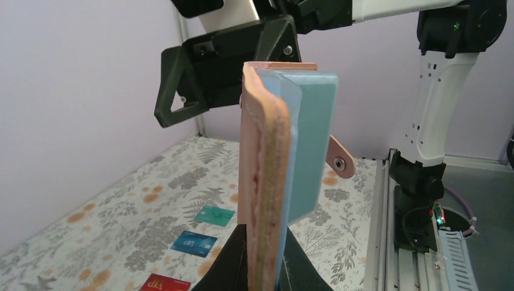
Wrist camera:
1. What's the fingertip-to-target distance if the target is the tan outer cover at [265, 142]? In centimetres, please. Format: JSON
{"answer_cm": 5.0}
